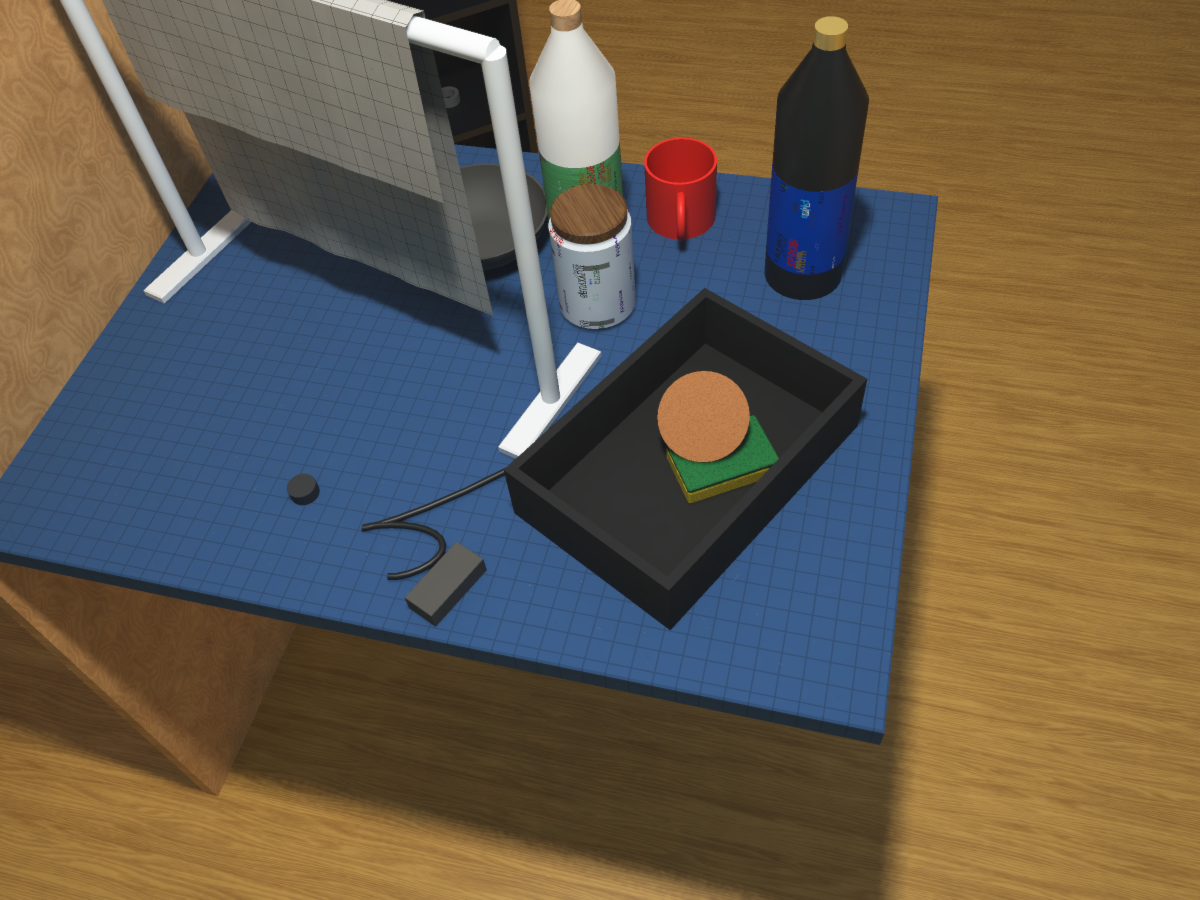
Taking the bottle seen at <815, 167> as the closer one, how much farther is the spot at pixel <167, 725>?
[A] 29.4 cm
[B] 18.7 cm
[C] 46.2 cm
[D] 11.9 cm
Answer: C
Compute the depth of the mug seen at <685, 200> in camera coordinates.
[A] 122.2 cm
[B] 70.5 cm
Answer: A
Estimate depth: the spot at pixel <266, 234>.
[A] 256.8 cm
[B] 132.7 cm
Answer: B
Depth check: is the spot at pixel <508, 380> in front of the block seen at <445, 584> from the camera's point of view?
[A] Yes
[B] No
Answer: B
Which of the spot at pixel <524, 336> or the spot at pixel <605, 823> is the shorter distance from the camera?
[A] the spot at pixel <605, 823>
[B] the spot at pixel <524, 336>
Answer: B
Depth to the spot at pixel <2, 408>, please.
[A] 25.9 cm
[B] 231.3 cm
[C] 111.4 cm
[D] 53.7 cm
Answer: C
What's the camera depth reading for the spot at pixel <621, 437>?
[A] 109.8 cm
[B] 387.0 cm
[C] 206.1 cm
[D] 726.5 cm
Answer: A
